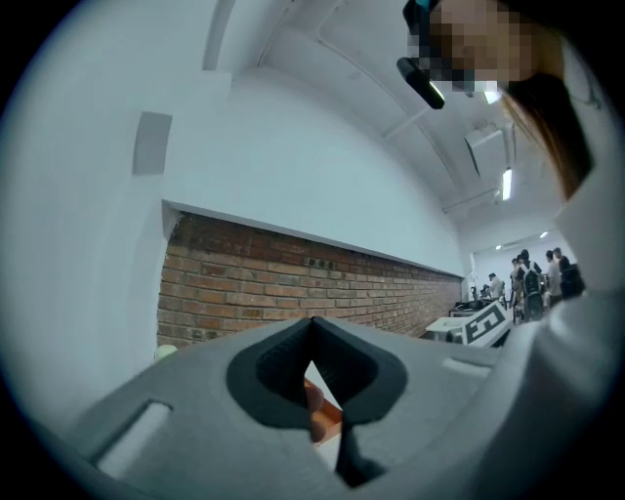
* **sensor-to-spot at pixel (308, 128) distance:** 88.2 cm
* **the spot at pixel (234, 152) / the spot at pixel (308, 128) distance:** 60.8 cm
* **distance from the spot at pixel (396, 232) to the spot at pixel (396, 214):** 21.1 cm
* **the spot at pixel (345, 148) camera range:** 105.1 cm
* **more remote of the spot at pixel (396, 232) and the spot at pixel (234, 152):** the spot at pixel (396, 232)
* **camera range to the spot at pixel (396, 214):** 125.2 cm
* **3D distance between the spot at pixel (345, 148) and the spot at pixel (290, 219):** 85.9 cm
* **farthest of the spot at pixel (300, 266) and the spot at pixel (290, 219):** the spot at pixel (300, 266)
